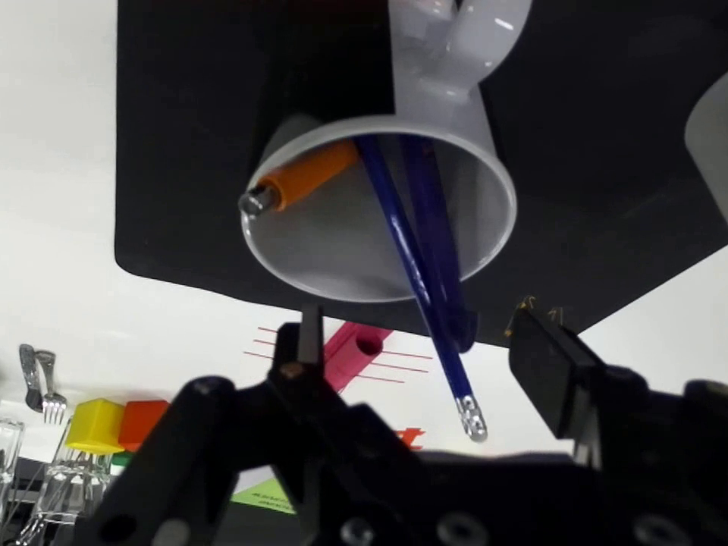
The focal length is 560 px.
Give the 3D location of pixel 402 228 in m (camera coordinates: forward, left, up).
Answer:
(0.201, -0.014, 0.016)

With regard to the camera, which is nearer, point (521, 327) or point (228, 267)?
point (521, 327)

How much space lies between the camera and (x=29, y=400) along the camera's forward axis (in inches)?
24.63

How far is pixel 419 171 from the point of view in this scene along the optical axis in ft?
0.651

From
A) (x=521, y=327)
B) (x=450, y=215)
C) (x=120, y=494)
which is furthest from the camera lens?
(x=450, y=215)

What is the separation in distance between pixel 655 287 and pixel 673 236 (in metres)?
0.061

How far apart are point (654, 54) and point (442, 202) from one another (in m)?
0.129

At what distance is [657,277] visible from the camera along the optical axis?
0.398m

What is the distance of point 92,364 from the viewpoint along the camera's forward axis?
0.539m

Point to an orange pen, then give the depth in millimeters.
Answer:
(309,174), 174 millimeters

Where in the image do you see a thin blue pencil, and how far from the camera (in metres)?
(396, 219), 0.201 metres

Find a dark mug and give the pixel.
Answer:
(325, 257)

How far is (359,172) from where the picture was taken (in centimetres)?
23.1

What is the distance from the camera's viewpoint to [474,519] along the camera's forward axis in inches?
2.96

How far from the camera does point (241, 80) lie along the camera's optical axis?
0.256 metres

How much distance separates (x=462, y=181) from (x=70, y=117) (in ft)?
0.682

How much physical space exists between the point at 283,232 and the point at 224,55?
99mm

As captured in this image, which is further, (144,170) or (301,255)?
(144,170)

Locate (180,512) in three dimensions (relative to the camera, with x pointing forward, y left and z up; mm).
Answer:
(81, 28, -36)

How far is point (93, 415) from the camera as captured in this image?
61.3 cm

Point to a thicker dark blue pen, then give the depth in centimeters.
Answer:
(437, 219), 19.9 centimeters
